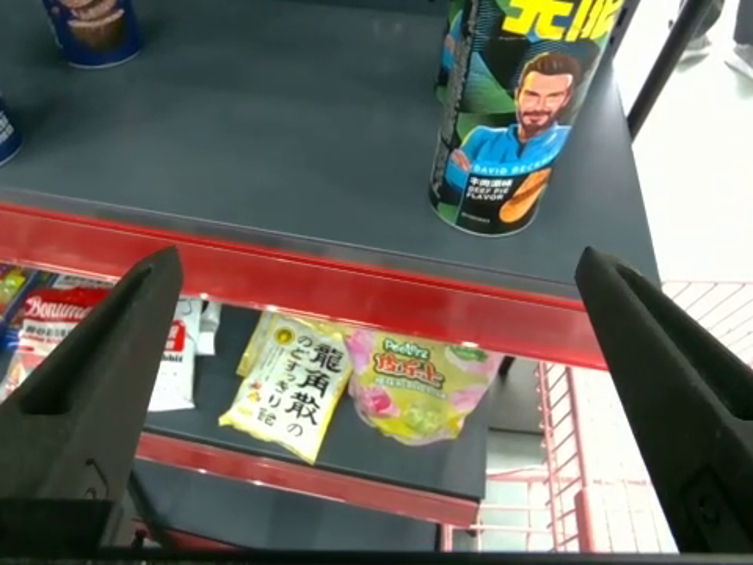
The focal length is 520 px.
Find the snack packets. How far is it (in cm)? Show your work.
Location: (306, 377)
Opposite edges: (241, 358), (340, 399)
Span in pixels = sqrt((340 - 241)^2 + (399 - 358)^2) = 107 px
Physical span ≈ 14.7 cm
Depth = focal length * physical span / span in pixels = 520 * 14.7 / 107 = 71.4 cm
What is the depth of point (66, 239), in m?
0.309
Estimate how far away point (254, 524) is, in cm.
96.2
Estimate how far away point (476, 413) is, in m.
0.675
